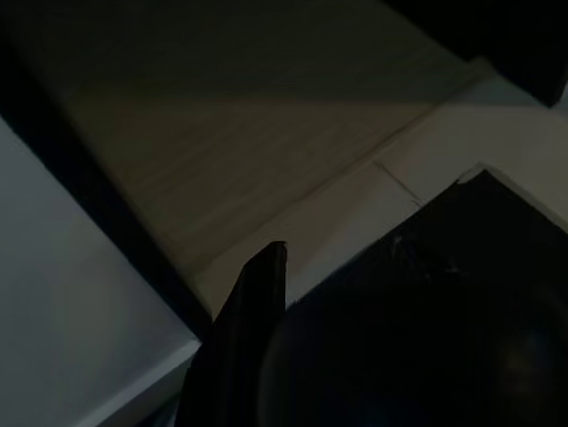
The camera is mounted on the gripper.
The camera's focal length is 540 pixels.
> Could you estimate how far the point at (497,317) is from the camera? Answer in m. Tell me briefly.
About 0.088 m from the camera.
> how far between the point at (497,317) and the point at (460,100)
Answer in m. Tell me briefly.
Just about 1.068 m.
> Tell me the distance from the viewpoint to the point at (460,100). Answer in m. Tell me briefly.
The depth is 1.076 m.
